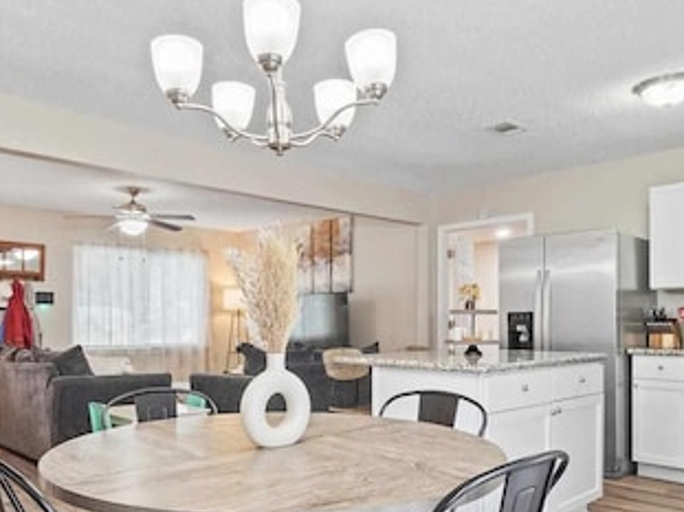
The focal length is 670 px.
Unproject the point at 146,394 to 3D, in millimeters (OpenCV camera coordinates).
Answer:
(-726, 515, 2413)

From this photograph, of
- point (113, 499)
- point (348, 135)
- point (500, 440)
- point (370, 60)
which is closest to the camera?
point (113, 499)

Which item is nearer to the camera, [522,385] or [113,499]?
[113,499]

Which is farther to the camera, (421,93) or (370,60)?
(421,93)

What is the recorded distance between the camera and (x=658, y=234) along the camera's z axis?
4869 millimetres

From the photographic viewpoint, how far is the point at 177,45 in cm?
214

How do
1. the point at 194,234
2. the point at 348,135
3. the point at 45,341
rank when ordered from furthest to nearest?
the point at 194,234, the point at 45,341, the point at 348,135

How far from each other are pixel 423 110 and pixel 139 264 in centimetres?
500

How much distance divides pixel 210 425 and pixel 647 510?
282 centimetres

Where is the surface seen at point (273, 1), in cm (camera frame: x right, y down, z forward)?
(-20, -71, 195)

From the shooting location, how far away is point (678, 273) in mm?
4773

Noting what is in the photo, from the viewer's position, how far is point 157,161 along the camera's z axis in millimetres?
4374

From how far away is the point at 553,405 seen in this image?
323cm

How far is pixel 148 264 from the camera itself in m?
8.14

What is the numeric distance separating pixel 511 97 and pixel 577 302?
164 cm

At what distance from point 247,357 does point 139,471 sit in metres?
4.20

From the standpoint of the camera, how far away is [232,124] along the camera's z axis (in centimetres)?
243

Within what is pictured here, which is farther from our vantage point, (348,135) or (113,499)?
(348,135)

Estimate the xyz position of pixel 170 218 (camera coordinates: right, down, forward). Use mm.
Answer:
(-1697, -352, 6591)

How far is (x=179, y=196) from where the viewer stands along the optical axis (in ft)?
21.7

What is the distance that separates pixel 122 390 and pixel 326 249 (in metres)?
3.61

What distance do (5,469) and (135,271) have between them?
7.09m

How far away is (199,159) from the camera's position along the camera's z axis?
4603 mm
